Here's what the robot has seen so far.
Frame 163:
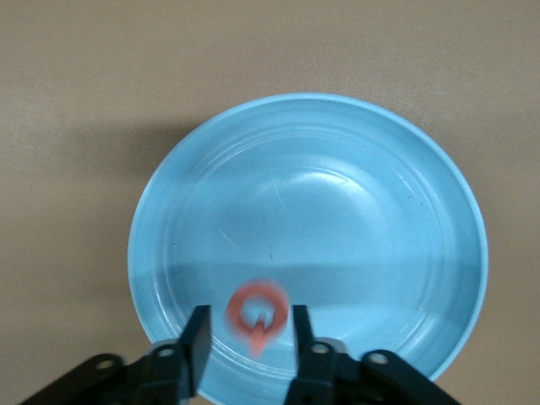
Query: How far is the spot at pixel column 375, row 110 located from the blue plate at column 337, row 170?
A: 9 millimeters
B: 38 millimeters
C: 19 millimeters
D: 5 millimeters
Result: B: 38 millimeters
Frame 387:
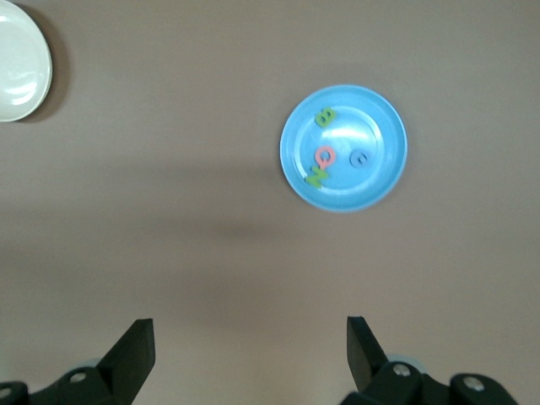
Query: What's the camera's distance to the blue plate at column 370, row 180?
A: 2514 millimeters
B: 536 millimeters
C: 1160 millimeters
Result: B: 536 millimeters
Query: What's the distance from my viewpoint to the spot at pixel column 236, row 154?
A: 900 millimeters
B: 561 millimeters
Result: B: 561 millimeters
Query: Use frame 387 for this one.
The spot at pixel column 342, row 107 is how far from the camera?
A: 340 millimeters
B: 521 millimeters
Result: B: 521 millimeters
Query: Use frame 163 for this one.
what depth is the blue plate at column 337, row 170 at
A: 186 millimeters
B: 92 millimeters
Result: A: 186 millimeters
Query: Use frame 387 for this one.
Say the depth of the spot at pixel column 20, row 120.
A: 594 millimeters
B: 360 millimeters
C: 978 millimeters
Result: A: 594 millimeters
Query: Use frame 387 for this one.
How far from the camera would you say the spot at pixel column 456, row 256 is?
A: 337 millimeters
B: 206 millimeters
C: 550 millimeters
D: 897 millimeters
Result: C: 550 millimeters
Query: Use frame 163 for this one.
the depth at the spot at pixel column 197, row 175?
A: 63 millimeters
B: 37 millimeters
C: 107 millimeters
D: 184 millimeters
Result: D: 184 millimeters
